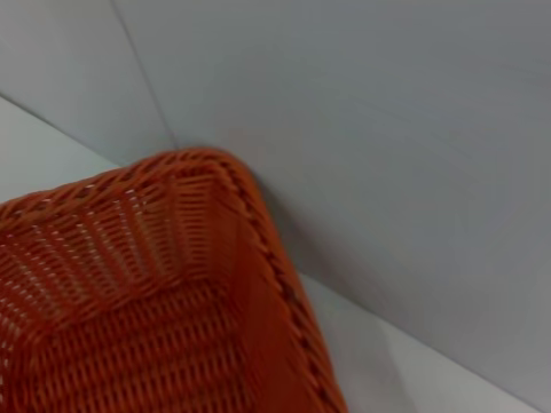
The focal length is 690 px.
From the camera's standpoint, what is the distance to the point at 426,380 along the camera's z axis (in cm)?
38.1

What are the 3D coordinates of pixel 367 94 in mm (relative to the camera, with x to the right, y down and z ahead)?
(35, -43, 263)

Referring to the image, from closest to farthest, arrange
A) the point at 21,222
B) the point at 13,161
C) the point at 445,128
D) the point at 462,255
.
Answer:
the point at 445,128 → the point at 462,255 → the point at 21,222 → the point at 13,161

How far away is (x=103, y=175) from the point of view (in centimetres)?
37.6

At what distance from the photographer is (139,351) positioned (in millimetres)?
408

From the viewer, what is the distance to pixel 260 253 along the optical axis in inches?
13.43

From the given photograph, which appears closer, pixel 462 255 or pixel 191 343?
pixel 462 255

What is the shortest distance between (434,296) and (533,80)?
16.1 cm

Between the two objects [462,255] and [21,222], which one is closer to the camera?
[462,255]

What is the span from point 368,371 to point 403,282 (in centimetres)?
6.5

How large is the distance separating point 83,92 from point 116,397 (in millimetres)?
197

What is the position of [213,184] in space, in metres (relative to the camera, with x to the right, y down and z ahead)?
(-0.034, -0.012, 0.379)

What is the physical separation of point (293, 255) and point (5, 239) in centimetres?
16.6

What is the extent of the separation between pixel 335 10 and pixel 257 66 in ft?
0.212

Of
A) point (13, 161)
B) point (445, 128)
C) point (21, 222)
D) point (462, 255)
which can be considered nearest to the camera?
point (445, 128)

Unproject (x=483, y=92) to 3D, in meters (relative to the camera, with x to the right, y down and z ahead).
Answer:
(0.067, -0.037, 0.223)

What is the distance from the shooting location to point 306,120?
304 mm

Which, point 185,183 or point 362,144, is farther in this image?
point 185,183

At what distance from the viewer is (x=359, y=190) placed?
0.318m

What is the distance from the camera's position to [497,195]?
0.256 metres

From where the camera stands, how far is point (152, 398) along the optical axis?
39.0 cm

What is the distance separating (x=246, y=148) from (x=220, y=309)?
0.109 metres

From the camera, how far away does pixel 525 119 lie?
0.724 ft
